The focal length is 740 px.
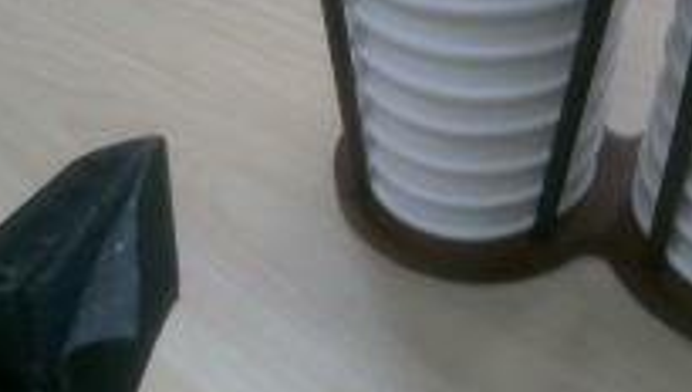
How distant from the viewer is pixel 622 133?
0.295 m

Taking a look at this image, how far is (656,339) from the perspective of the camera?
228mm

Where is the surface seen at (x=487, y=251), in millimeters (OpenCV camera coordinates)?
(47, 18, 243)

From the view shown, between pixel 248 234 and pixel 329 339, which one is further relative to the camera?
pixel 248 234

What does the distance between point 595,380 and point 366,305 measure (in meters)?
0.076

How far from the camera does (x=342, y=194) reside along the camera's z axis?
27.4cm

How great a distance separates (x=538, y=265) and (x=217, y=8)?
0.787 ft

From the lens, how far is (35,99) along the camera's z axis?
354mm

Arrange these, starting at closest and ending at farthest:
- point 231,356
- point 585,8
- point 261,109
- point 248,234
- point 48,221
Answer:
point 48,221 → point 585,8 → point 231,356 → point 248,234 → point 261,109

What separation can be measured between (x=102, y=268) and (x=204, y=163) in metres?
0.233

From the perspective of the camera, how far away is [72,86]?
36.0cm

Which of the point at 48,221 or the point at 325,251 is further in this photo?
the point at 325,251

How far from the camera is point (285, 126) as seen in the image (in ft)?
1.053

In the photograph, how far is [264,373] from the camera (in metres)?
0.237

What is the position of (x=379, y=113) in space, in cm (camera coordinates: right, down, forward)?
(1.1, -2.6, 23.2)

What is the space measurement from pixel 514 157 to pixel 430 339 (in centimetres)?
6.4

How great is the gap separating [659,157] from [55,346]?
0.625 feet

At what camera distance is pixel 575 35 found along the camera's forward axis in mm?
191

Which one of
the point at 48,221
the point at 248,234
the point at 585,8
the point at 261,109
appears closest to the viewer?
the point at 48,221

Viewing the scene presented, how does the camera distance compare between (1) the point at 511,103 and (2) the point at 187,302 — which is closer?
(1) the point at 511,103

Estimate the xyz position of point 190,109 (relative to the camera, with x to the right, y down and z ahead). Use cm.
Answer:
(-7.0, -4.0, 33.6)

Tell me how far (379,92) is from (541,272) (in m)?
0.084

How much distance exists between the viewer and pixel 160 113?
0.337m
